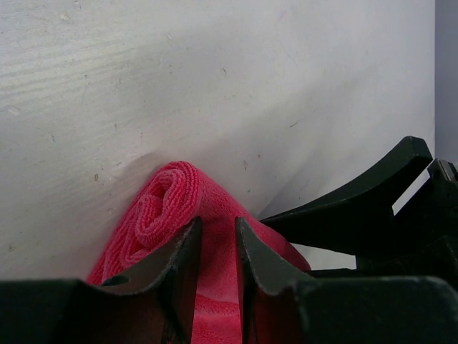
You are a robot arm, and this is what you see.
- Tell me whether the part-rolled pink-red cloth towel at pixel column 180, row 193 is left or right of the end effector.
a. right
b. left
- b.
